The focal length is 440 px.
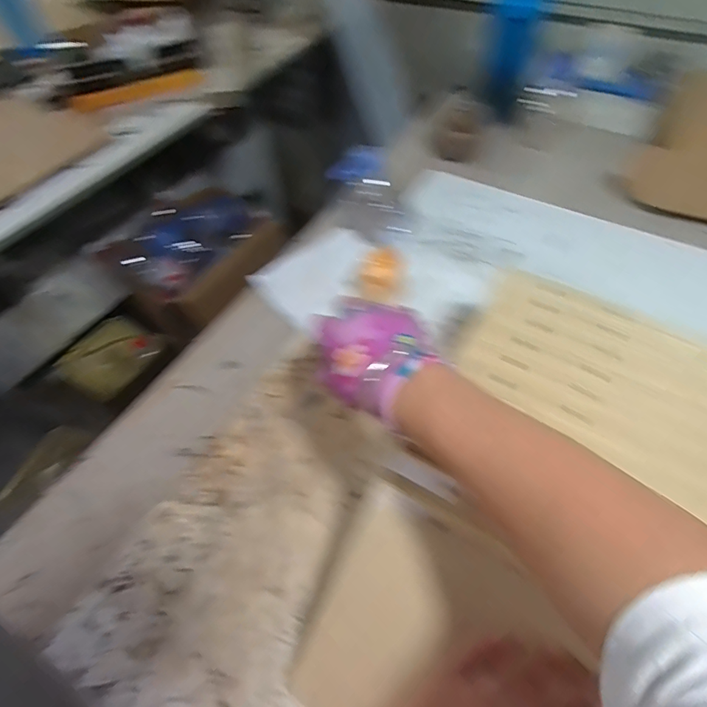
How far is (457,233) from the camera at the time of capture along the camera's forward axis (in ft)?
2.236

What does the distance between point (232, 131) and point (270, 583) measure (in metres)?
1.358

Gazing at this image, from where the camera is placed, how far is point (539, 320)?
42.6 centimetres

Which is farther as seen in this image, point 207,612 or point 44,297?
point 44,297

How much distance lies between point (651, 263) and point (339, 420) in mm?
484

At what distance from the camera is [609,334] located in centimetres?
41.5

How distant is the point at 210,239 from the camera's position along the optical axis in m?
1.419

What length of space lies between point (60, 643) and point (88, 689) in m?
0.052

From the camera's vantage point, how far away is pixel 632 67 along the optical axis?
88.1 cm

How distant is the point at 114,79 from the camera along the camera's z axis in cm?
107.7

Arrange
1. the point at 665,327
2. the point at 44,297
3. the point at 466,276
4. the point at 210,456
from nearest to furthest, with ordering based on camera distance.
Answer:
the point at 665,327 < the point at 210,456 < the point at 466,276 < the point at 44,297

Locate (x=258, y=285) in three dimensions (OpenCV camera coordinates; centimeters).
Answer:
(-14.0, -10.1, 64.7)

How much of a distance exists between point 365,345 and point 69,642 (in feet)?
1.276

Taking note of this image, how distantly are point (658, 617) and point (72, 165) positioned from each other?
118.8 cm

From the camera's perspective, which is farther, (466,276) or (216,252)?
(216,252)

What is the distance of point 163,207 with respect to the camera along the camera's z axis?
59.12 inches

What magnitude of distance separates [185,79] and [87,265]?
0.604 metres

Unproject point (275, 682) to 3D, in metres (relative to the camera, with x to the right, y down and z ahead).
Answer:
(-0.067, 0.284, 0.379)

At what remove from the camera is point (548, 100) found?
0.814 meters

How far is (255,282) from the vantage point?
64.7 centimetres

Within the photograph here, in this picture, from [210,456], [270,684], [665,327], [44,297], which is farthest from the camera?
[44,297]

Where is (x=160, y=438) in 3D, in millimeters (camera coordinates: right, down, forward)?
(-229, 101, 521)
